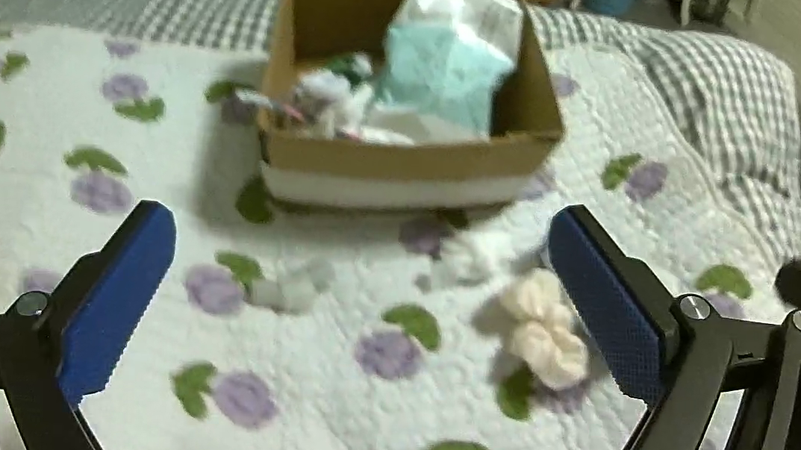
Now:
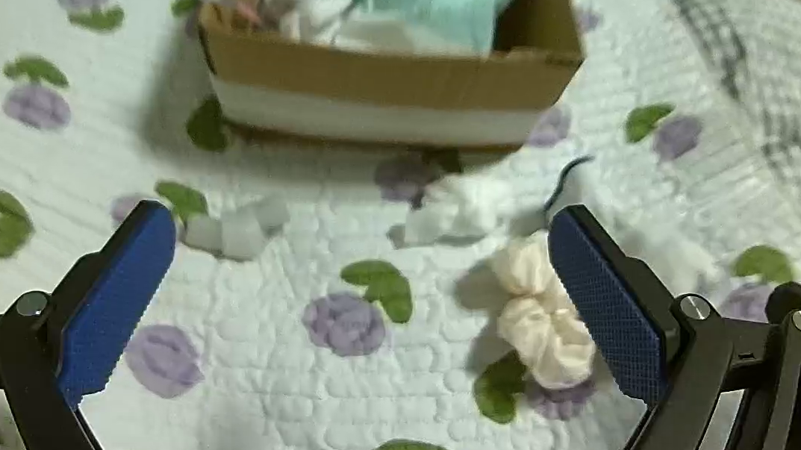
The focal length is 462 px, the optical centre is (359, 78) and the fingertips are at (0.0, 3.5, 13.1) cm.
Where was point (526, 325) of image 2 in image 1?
[532, 342]
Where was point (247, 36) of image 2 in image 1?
[294, 133]
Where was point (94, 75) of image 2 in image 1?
[147, 162]
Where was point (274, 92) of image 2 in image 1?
[316, 176]
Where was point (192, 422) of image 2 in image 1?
[276, 446]
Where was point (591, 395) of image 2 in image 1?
[589, 392]
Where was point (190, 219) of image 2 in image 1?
[251, 284]
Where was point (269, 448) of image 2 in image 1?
out of view
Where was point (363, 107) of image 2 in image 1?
[391, 184]
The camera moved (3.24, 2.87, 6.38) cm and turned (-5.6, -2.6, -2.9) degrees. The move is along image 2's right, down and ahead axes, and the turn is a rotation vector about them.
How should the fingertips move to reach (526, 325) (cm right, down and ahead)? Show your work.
Match in image 1: (532, 342)
Lens distortion: too large to triangulate
Estimated depth ~ 19.8 cm
Right of the camera ~ 8.4 cm
Down from the camera ~ 12.5 cm
From the fingertips = (right, down, depth) - fingertips = (8.4, 12.5, 19.8) - (0.0, 3.5, 13.1) = (8.4, 9.0, 6.7) cm
Between the fingers? no
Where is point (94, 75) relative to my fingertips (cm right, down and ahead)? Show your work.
Match in image 1: (147, 162)
Lens distortion: too large to triangulate
Estimated depth ~ 29.8 cm
Right of the camera ~ -19.4 cm
Down from the camera ~ -0.2 cm
From the fingertips = (right, down, depth) - fingertips = (-19.4, -0.2, 29.8) - (0.0, 3.5, 13.1) = (-19.4, -3.7, 16.7) cm
Between the fingers? no
